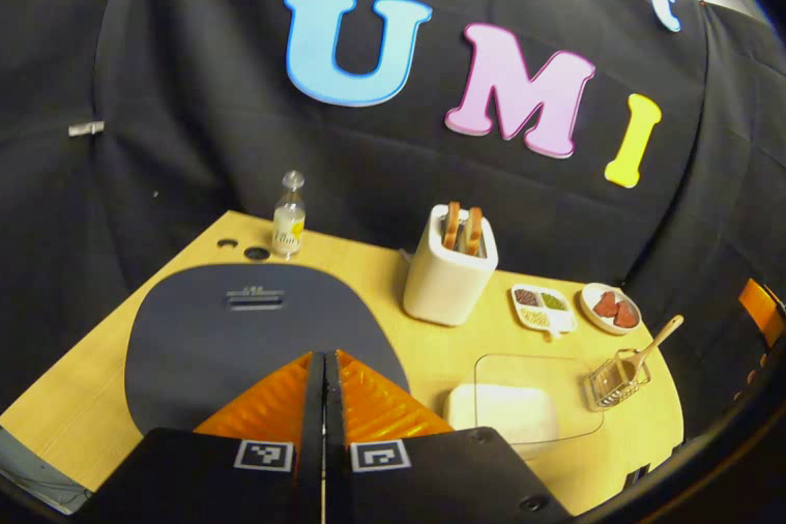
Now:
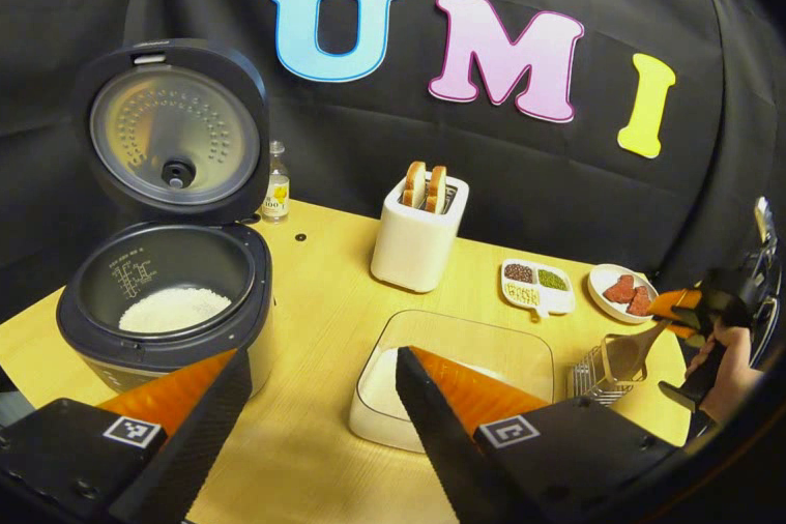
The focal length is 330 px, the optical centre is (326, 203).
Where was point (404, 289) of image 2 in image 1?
[438, 324]
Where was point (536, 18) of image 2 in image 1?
[555, 56]
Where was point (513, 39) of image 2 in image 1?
[531, 76]
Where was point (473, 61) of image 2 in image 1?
[492, 95]
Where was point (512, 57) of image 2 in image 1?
[527, 94]
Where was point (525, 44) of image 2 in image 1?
[541, 81]
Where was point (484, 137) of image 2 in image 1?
[490, 169]
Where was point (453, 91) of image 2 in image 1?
[468, 124]
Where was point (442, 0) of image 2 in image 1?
[471, 29]
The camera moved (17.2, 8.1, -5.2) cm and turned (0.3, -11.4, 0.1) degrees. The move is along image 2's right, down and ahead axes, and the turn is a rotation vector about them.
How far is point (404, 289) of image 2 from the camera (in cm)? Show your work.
Match in image 1: (438, 324)
Lens distortion: too large to triangulate
Estimated depth ≈ 55.3 cm
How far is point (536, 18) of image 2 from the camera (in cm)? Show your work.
Match in image 1: (555, 56)
Lens distortion: too large to triangulate
Estimated depth ≈ 50.5 cm
